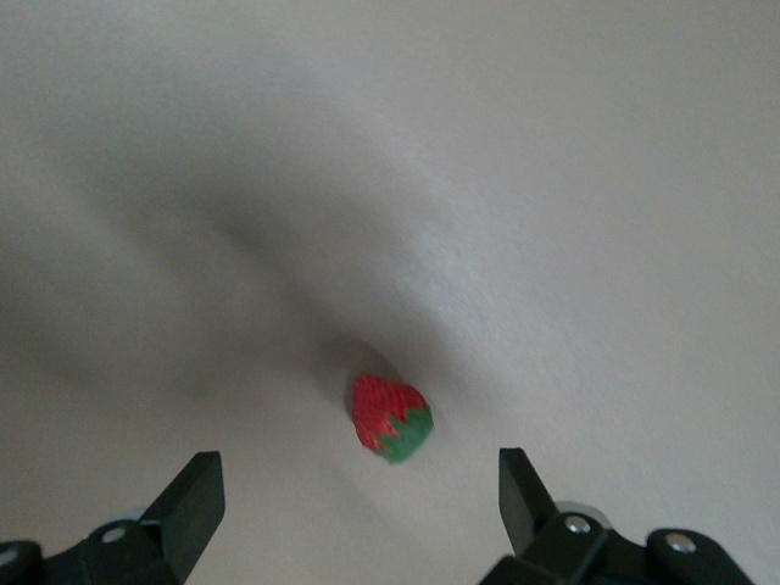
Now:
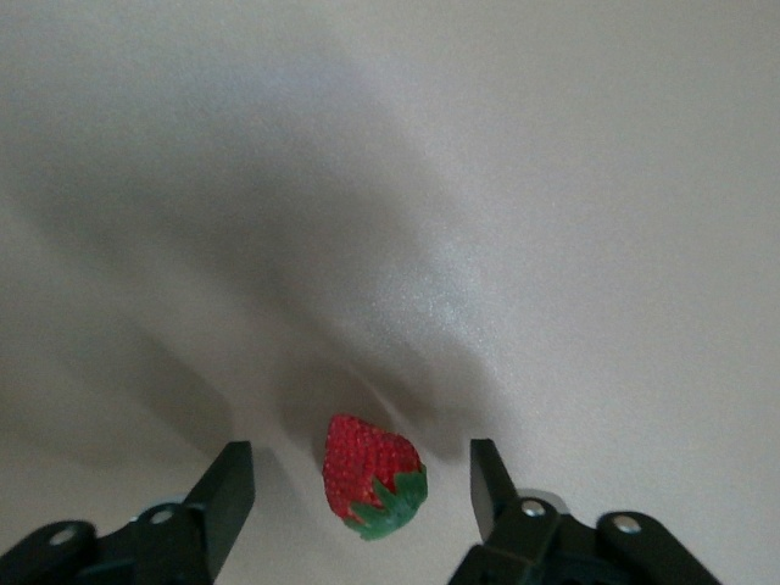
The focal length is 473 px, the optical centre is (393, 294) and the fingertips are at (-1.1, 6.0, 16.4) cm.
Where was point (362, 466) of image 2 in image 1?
[380, 408]
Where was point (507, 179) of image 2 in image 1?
[482, 181]
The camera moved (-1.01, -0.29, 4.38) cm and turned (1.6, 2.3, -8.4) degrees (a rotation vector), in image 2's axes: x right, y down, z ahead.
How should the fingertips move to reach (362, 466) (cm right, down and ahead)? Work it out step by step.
Same point in image 1: (380, 408)
Lens distortion: small
Without the rotation = (380, 408) rotated by (-1.6, -2.3, 8.4) degrees = (343, 418)
Shift in y = 418 − 466 = -48 px
Pixels from centre = 418 − 294 = 124 px
Depth = (focal length × move down − pixels from centre × move ahead) / shift = (473 × (-0.29) − 124 × 4.38) / (-48) = (-137.17 − 543.12) / (-48) = -680.29 / (-48) = 14.2 cm
Right of the camera = (x − centre x) × depth / focal length = (362 − 393) × 14.2 / 473 = -0.9 cm
Down from the camera = (y − centre y) × depth / focal length = (466 − 294) × 14.2 / 473 = 5.2 cm
Offset = (right, down, depth) − fingertips = (-0.9, 5.2, 14.2) − (-1.1, 6.0, 16.4) = (0.2, -0.8, -2.2) cm
If I closed now, would that point be between the fingertips? maybe
